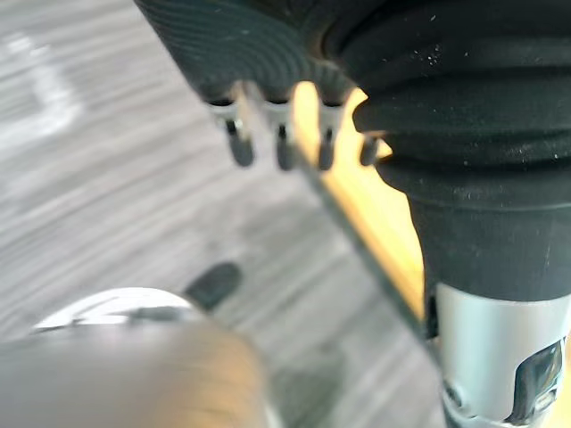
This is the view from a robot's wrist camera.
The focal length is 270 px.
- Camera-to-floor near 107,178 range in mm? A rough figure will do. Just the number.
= 494
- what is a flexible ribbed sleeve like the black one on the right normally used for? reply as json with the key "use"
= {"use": "covering and protecting moving parts while letting them bend"}
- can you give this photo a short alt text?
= blurry close-up of black and silver robot parts
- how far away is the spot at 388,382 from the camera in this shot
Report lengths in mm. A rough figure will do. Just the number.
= 513
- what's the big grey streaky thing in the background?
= a wood-look surface
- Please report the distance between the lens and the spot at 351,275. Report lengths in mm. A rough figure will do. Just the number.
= 552
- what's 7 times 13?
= 91
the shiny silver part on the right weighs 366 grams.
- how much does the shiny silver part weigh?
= it weighs 366 grams.
